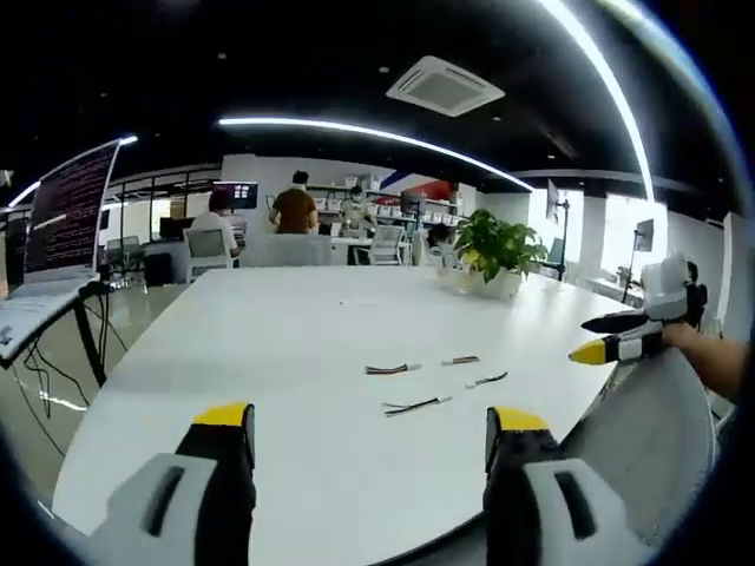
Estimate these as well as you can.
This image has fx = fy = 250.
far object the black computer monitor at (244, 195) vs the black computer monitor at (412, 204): The black computer monitor at (412, 204).
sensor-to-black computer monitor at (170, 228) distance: 385.4 centimetres.
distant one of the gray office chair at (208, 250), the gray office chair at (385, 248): The gray office chair at (385, 248).
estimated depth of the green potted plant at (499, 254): 79.3 centimetres.
